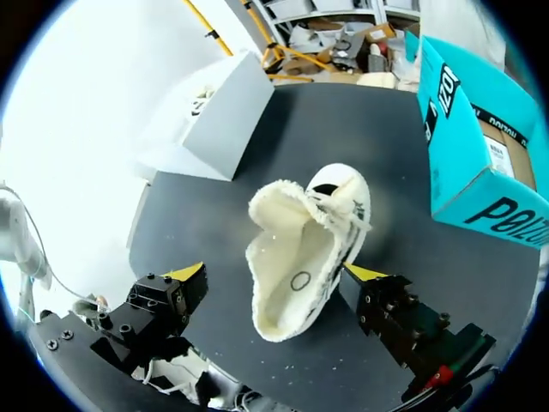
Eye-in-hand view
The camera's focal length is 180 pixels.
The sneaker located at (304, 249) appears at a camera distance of 7.7 in.
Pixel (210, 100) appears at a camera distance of 10.7 in.
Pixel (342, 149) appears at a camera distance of 11.4 in.
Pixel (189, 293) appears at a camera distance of 3.1 in.
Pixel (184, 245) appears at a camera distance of 14.7 in.
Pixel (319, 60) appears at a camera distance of 56.8 in.
